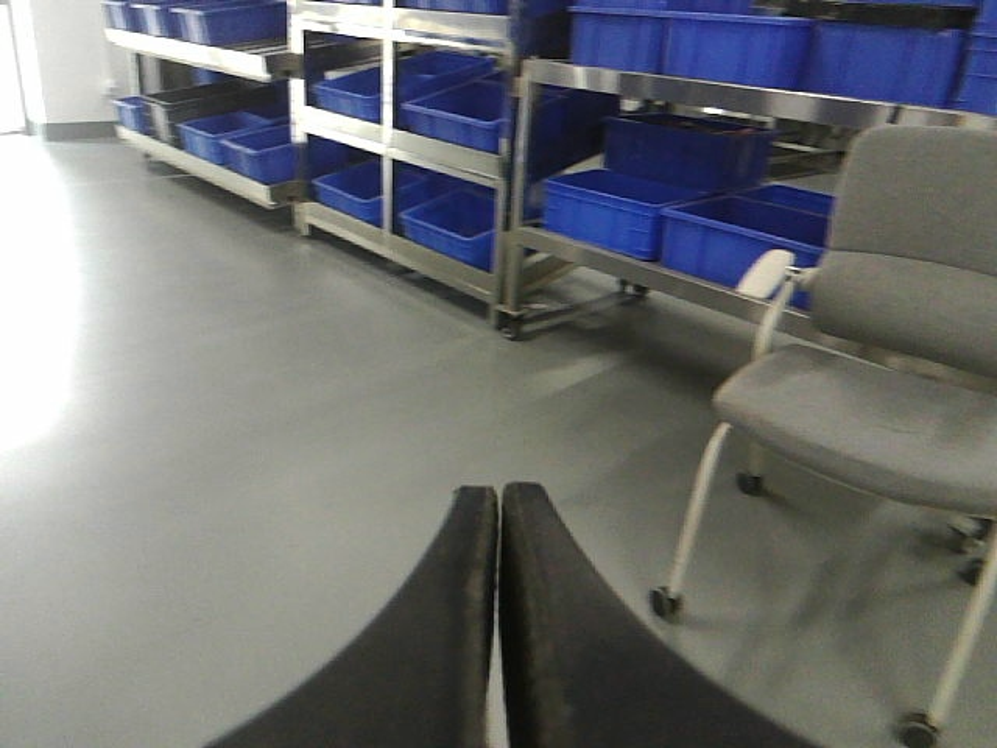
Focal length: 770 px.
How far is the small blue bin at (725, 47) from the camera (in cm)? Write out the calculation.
True size ≈ 34.1 cm
Endpoints: (667, 43), (804, 54)
Size in pixels = sqrt((804 - 667)^2 + (54 - 43)^2) = 137 px
Distance from the camera = focal length * true size / size in pixels = 770 * 34.1 / 137 = 191.7 cm
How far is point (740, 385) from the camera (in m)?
1.382
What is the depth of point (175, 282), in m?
2.858
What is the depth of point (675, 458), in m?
1.984
